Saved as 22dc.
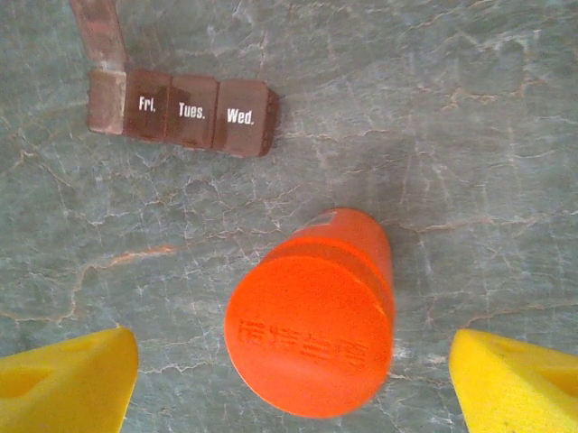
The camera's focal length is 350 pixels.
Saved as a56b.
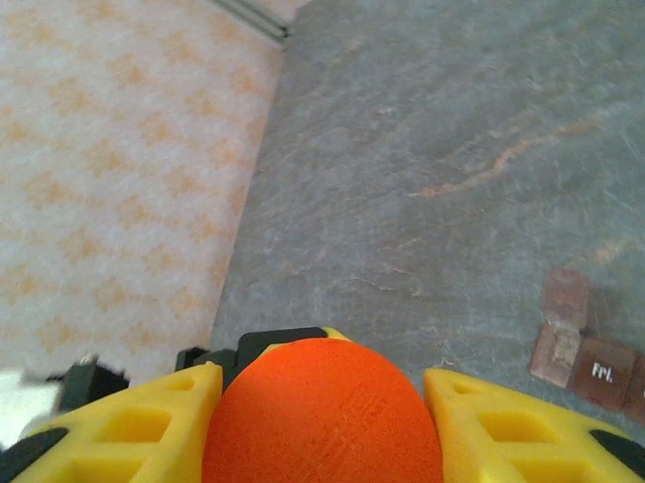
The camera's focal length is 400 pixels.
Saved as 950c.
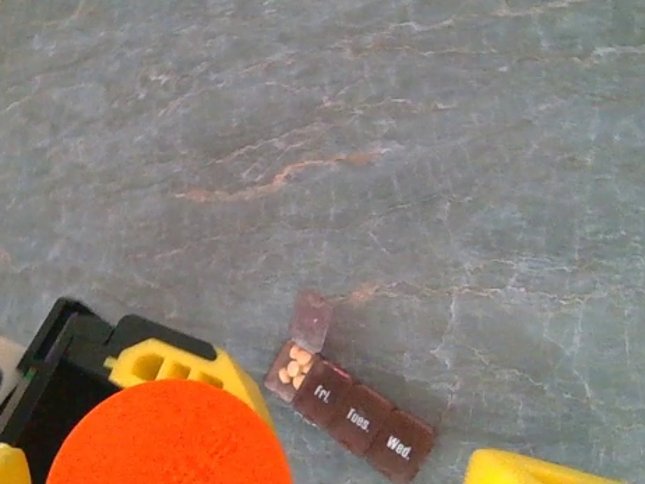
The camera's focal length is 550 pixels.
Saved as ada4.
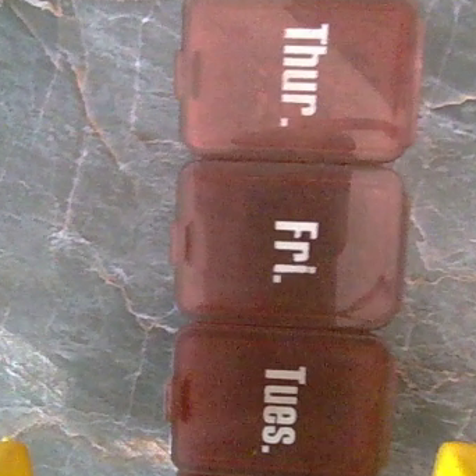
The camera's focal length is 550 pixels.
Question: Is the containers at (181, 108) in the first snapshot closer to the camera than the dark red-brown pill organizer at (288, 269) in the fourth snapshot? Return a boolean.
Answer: false

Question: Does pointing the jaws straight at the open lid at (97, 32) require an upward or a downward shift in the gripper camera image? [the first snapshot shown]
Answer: up

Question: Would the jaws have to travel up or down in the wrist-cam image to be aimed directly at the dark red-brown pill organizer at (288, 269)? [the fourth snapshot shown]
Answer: up

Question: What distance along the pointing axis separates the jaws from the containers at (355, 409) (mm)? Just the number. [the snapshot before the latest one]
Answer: 201

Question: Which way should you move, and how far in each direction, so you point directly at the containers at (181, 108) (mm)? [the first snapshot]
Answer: 62 left / 40 up

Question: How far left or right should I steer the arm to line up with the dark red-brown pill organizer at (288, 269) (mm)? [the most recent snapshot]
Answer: 10 right

